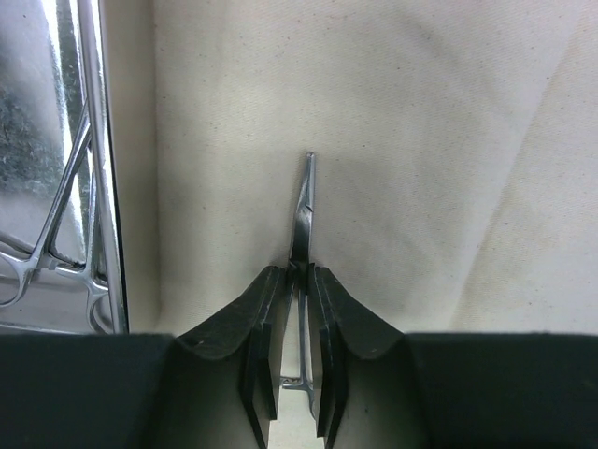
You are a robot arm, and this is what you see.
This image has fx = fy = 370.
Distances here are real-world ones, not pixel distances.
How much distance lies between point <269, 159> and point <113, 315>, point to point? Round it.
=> ~3 inches
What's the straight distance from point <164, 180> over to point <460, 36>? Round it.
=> Approximately 4 inches.
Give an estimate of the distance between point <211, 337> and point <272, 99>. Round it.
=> It comes to 3 inches.
